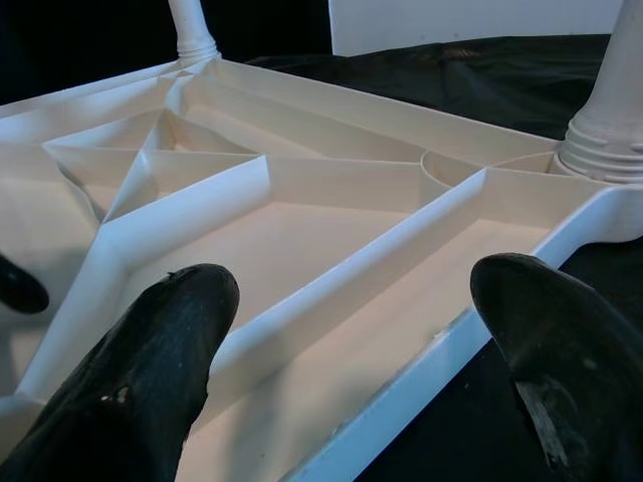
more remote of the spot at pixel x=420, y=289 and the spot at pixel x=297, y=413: the spot at pixel x=420, y=289
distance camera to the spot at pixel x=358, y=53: 25.2 inches
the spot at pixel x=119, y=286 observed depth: 7.7 inches
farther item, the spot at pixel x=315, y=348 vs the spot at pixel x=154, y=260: the spot at pixel x=154, y=260
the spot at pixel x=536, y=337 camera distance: 3.0 inches
